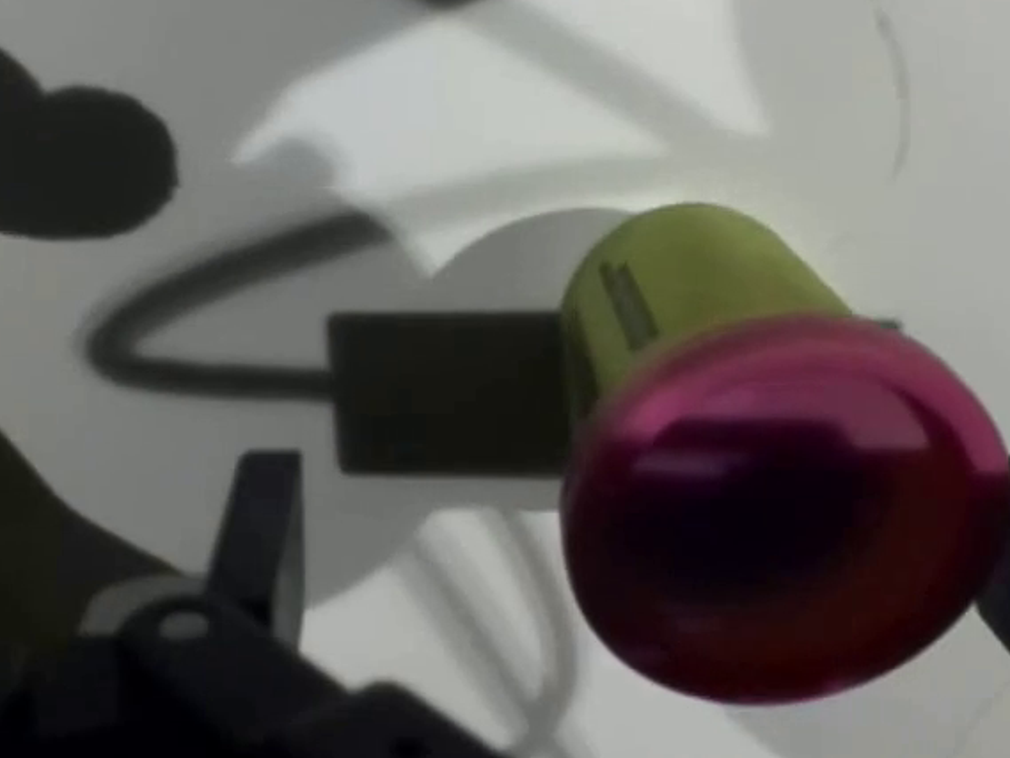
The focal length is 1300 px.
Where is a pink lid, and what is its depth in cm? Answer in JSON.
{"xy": [787, 506], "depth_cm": 14.9}
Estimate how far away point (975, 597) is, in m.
0.15
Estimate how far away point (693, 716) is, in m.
0.24
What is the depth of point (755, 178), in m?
0.19
